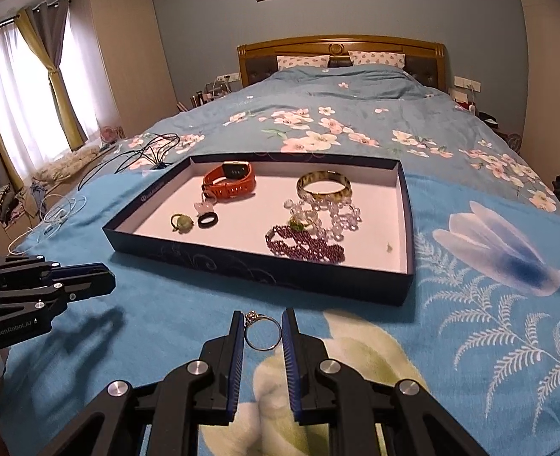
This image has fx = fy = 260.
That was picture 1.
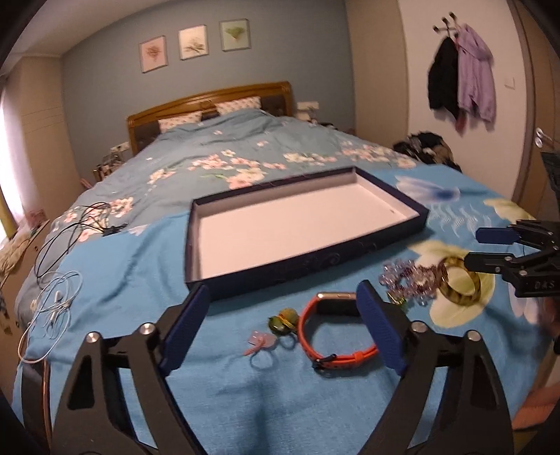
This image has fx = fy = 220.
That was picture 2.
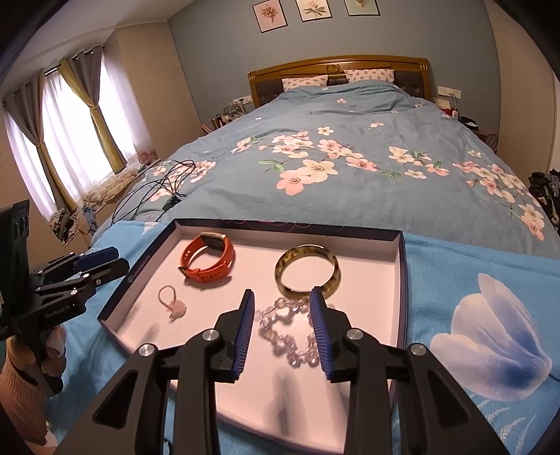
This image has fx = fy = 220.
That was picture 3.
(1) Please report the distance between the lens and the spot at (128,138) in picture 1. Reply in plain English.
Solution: It's about 218cm away.
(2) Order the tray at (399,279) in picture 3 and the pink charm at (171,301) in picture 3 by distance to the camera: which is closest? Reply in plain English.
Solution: The tray is closer.
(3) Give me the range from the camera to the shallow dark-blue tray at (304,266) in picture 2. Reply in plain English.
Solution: Its depth is about 20cm.
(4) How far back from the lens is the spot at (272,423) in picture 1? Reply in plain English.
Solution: About 11cm.
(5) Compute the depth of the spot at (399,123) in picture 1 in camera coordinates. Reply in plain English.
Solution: Approximately 84cm.
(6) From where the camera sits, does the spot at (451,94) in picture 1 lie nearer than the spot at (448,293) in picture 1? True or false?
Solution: false
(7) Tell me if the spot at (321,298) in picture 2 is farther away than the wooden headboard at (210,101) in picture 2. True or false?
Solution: false
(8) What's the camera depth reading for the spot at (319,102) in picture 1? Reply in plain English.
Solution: Its depth is about 98cm.
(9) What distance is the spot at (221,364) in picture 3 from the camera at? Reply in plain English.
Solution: I'd estimate 7cm.
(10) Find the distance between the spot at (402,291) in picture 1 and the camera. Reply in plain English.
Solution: Depth: 15cm.
